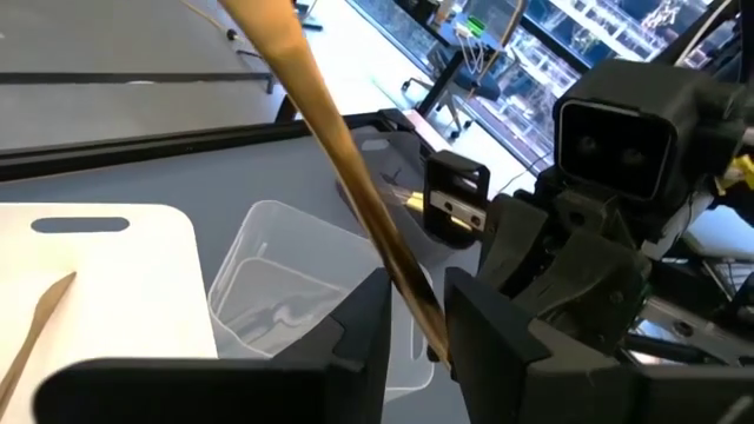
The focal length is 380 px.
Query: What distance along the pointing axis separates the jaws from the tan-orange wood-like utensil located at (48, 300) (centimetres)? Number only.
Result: 15.0
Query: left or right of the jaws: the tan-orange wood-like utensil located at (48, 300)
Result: left
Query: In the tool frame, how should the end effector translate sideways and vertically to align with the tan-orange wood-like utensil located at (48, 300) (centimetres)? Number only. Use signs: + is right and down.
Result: -26.2, 10.3
